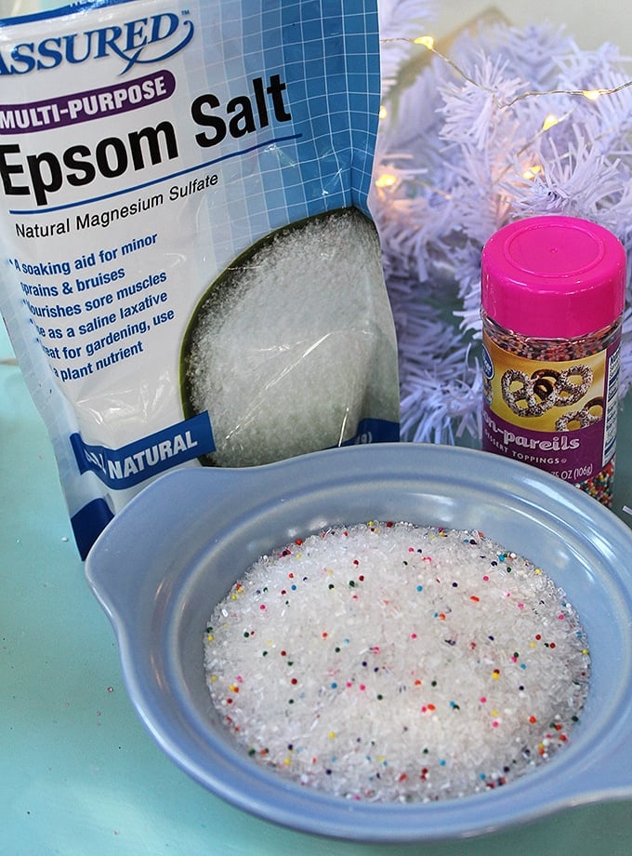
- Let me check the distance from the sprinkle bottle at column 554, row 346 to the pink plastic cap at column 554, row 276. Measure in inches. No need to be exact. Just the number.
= 1
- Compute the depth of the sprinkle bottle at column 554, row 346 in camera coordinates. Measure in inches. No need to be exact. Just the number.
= 22
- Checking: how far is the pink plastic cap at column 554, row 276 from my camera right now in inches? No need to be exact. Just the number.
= 22
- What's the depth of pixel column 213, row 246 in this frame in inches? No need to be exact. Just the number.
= 23
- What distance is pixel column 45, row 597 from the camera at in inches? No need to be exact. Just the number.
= 24
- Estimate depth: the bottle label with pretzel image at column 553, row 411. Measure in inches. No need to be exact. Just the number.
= 23
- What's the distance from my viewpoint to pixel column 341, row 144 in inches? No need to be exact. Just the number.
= 23
